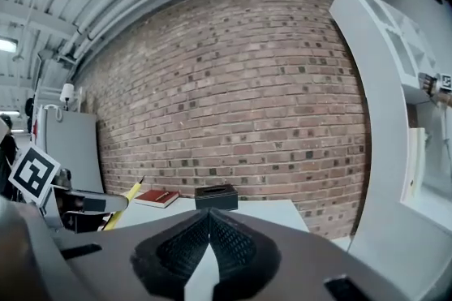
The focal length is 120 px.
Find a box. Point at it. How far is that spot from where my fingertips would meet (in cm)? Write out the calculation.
Where the fingertips would meet: pixel (204, 204), depth ≈ 10.7 cm
Box: pixel (221, 197), depth ≈ 52.9 cm
Ahead = object depth - fingertip depth = 52.9 - 10.7 = 42.2 cm
Right of the fingertips ≈ 4.9 cm
Down from the fingertips ≈ 17.6 cm
Distance = sqrt(ahead^2 + right^2 + down^2) = sqrt(42.2^2 + 4.9^2 + 17.6^2) = 46.0 cm
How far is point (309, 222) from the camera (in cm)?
53.9
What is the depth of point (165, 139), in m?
0.758
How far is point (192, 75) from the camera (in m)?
0.683
